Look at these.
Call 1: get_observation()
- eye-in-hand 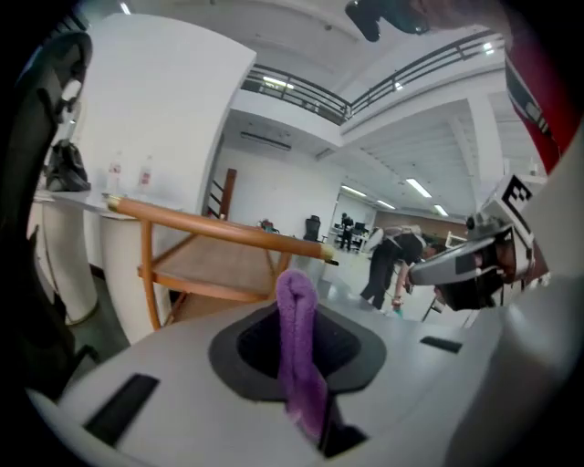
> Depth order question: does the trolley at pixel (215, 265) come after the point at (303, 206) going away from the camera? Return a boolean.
False
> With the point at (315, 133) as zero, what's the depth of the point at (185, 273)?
-1.92 m.
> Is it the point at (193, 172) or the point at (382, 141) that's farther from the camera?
The point at (382, 141).
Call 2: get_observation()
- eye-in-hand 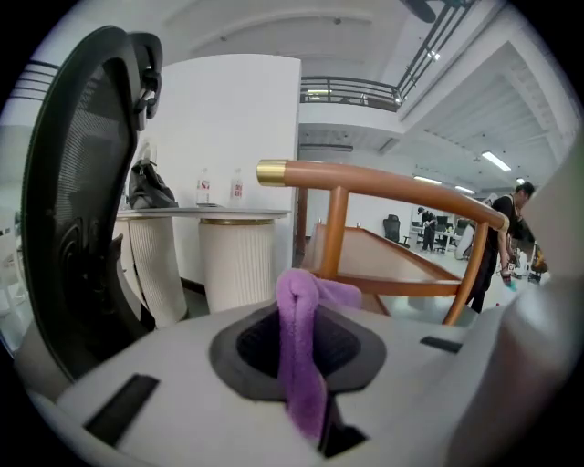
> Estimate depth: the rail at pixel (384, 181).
0.10 m.
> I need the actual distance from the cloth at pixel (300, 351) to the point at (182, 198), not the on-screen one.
1.24 m.
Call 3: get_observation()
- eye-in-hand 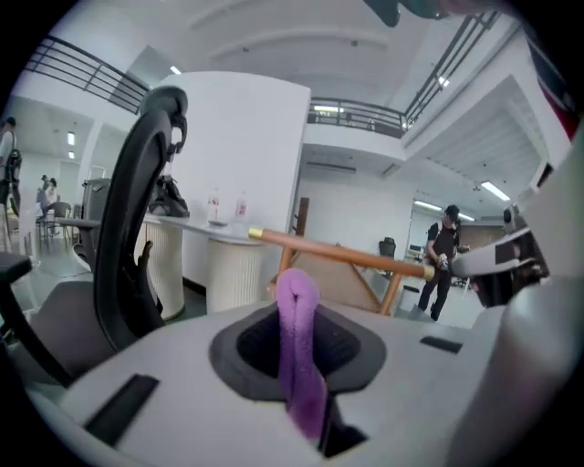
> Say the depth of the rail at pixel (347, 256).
0.22 m.
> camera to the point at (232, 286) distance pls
0.50 m.
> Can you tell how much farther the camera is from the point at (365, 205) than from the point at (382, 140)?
1.27 m.
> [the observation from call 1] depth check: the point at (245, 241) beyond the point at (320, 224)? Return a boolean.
False
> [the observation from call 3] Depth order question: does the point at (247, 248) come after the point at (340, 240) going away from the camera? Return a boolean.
False
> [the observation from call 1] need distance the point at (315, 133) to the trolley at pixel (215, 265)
2.70 m.
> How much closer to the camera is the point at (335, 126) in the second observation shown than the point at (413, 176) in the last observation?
0.79 m.
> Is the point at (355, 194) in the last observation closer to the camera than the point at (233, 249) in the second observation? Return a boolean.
False
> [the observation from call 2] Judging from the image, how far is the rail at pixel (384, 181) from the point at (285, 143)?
0.81 m.
